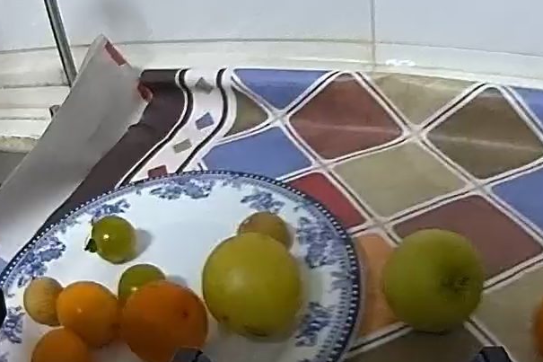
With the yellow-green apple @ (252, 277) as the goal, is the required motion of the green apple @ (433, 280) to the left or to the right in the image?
left

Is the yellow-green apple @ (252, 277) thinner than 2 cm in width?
no

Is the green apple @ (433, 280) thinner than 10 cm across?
yes

